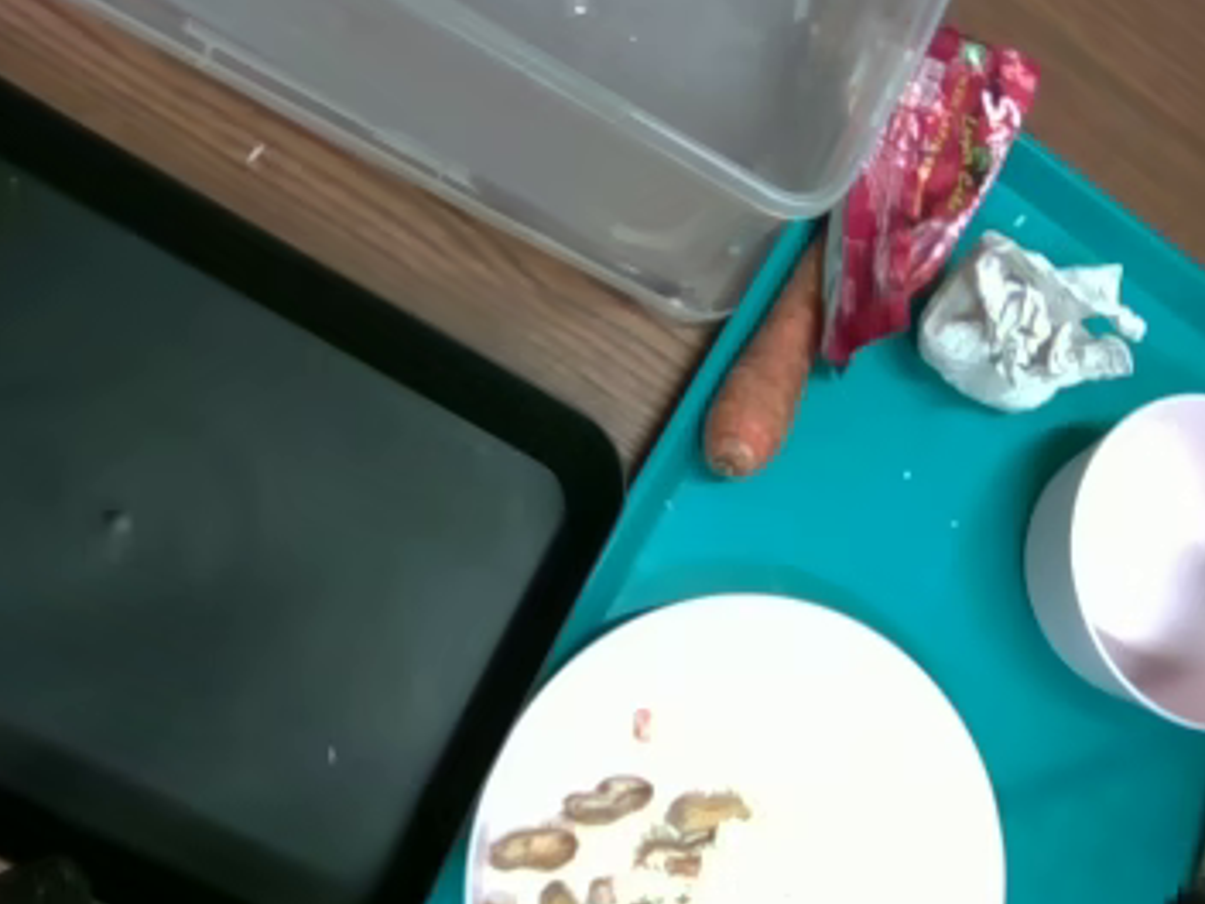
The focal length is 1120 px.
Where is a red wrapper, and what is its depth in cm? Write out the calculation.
Location: (915, 196)
Edge pixels: (825, 356), (996, 51)
Span in pixels = √((996 − 825)² + (356 − 51)²) = 350 px
Real span ≈ 13.1 cm
Depth = focal length × real span / span in pixels = 1120 × 13.1 / 350 = 41.9 cm
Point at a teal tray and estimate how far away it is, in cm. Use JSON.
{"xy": [908, 470], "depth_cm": 41.8}
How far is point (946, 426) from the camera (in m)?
0.42
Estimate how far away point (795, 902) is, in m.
0.38
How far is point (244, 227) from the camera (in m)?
0.35
